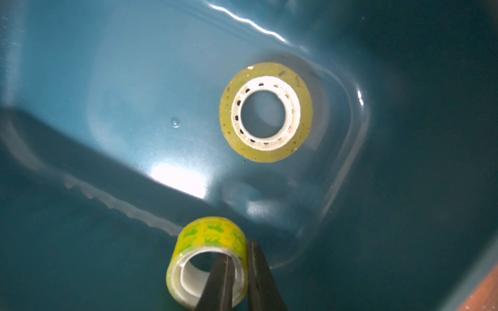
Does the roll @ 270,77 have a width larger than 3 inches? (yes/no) No.
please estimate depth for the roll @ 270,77 I'd say 4.3 inches.
